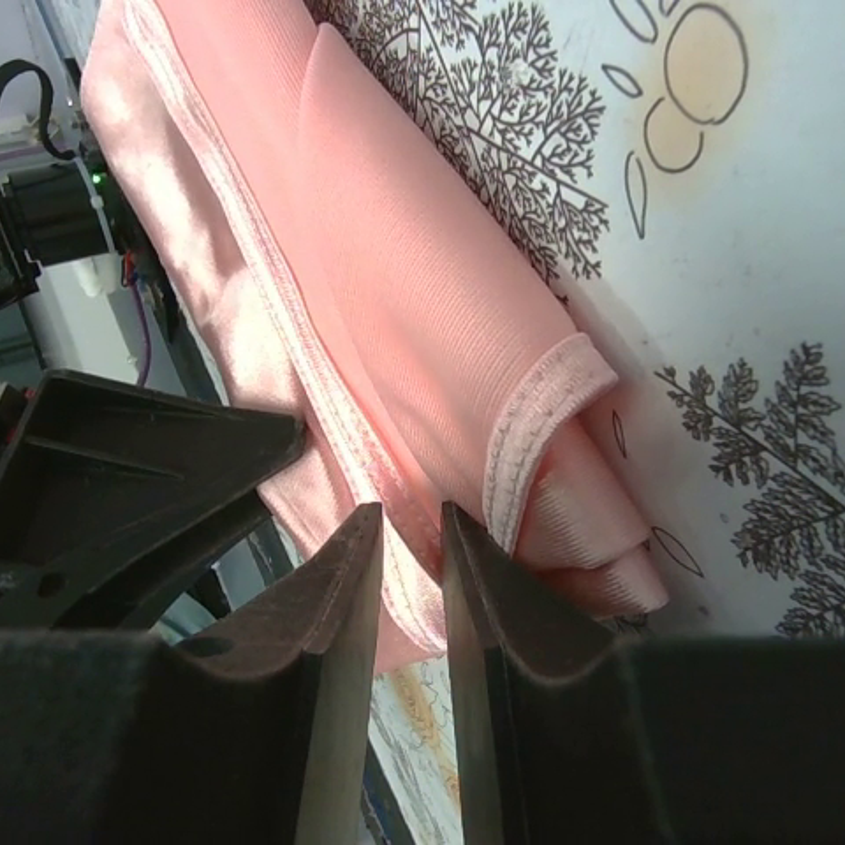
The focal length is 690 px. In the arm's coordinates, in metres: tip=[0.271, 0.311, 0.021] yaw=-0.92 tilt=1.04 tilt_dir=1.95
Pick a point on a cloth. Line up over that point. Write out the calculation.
Cloth: pixel (361, 303)
Where the gripper would land: (457, 500)
Error right in the picture ≈ -0.017 m
Error up in the picture ≈ 0.043 m
Picture right, in the arm's axes = (cos(yaw), sin(yaw)) = (cos(-0.92), sin(-0.92)) = (0.606, -0.796)
Picture up, in the arm's axes = (-sin(yaw), cos(yaw)) = (0.796, 0.606)
Move = error right × picture right + error up × picture up = -0.017 × (0.606, -0.796) + 0.043 × (0.796, 0.606) = (0.024, 0.040) m
New position = tip + move = (0.271, 0.311) + (0.024, 0.040) = (0.295, 0.351) m
Length of the move = √(0.024² + 0.040²) = 0.047 m
Lined up before the move (within 0.02 m)? 0.047 ≥ 0.02, so no
